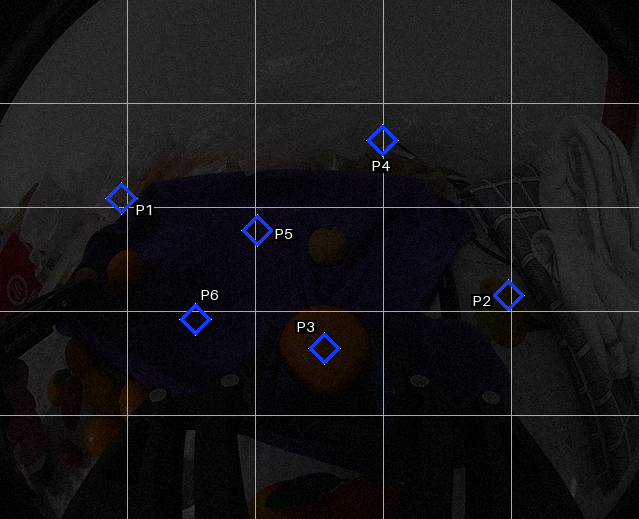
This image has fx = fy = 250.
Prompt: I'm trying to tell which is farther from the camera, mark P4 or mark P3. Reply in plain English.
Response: Mark P4 is deeper.

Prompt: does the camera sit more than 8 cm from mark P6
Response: yes

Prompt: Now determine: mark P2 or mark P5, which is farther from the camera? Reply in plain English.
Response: Looks like mark P5.

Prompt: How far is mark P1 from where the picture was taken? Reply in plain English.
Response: Roughly 24.3 cm from the viewpoint.

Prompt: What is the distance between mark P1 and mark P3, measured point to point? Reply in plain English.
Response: Somewhere around 34.4 cm.

